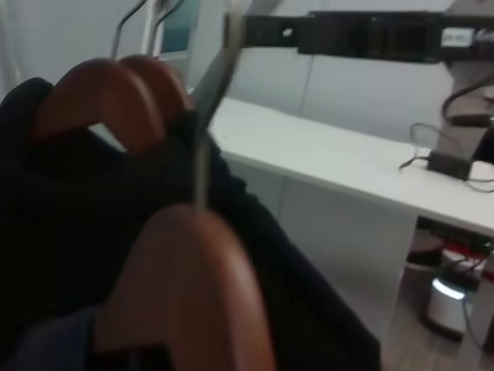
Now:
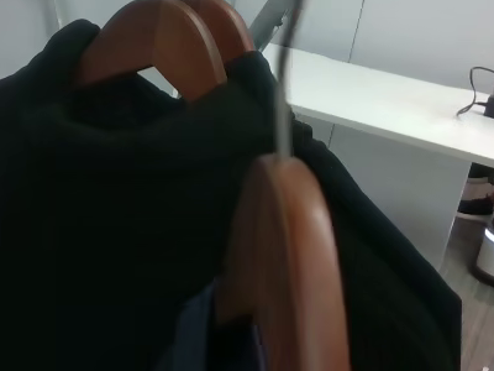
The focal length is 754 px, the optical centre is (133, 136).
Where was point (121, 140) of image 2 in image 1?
[68, 191]
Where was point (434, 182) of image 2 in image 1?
[382, 233]
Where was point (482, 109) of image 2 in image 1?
[424, 163]
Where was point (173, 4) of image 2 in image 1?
[117, 68]
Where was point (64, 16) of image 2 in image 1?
[22, 69]
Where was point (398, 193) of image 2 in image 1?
[348, 244]
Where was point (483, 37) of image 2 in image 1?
[424, 94]
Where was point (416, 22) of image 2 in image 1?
[362, 79]
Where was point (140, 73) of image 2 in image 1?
[90, 128]
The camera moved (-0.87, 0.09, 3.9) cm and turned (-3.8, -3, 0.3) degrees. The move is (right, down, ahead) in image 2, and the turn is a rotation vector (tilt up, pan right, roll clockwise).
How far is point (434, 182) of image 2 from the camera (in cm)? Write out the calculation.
In image 1: (382, 233)
Lens distortion: small
Corrected for the turn = (382, 233) rotated by (3.8, 3, -0.3) degrees = (425, 182)
Parallax in x = 425 - 434 = -9 px, too small to triangulate
Depth: about 238.4 cm
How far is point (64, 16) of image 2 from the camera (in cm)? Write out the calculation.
In image 1: (22, 69)
Lens distortion: small
Corrected for the turn = (22, 69) rotated by (3.8, 3, -0.3) degrees = (61, 19)
Parallax in x = 61 - 64 = -3 px, too small to triangulate
Depth: about 108.8 cm
